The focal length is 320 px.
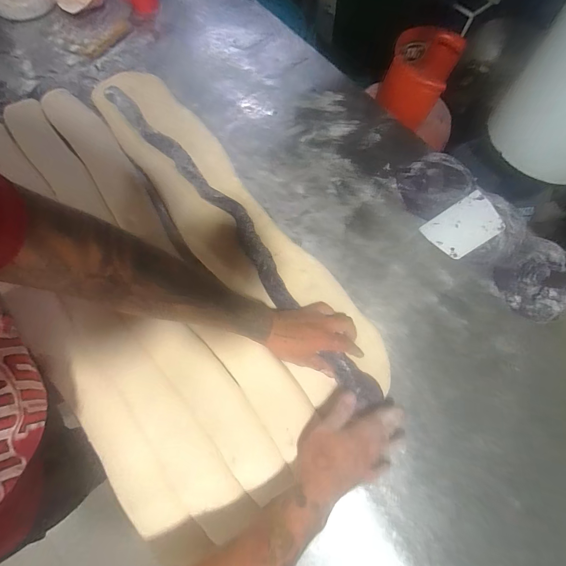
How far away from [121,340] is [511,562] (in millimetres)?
663

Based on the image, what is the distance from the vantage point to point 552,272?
1.897 ft

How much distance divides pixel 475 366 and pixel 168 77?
0.917 meters

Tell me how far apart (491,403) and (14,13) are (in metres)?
1.369

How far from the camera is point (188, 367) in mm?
507

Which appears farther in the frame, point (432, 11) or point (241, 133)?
point (432, 11)

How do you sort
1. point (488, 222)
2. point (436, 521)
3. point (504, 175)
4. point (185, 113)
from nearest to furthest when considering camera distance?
point (436, 521)
point (488, 222)
point (185, 113)
point (504, 175)

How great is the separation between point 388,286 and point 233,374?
0.321 m

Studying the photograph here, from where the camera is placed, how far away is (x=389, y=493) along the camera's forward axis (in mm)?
483

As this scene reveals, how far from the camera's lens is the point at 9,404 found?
288 mm

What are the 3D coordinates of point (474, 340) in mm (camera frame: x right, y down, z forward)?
(344, 102, 570)

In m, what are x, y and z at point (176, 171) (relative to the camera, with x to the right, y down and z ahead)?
(-0.220, -0.230, 0.656)

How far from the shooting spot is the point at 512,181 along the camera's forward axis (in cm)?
81.9

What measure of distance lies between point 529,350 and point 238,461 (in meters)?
0.529

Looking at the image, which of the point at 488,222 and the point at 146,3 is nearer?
the point at 488,222

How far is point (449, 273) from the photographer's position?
603mm

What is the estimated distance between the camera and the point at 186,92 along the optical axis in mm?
753

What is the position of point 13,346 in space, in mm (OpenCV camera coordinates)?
(-284, 67, 336)

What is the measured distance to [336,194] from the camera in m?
0.662

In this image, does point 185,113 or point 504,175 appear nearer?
point 185,113

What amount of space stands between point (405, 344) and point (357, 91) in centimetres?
59.2

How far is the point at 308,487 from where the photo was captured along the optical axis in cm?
37.4

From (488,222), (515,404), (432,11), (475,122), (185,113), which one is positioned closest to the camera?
(515,404)
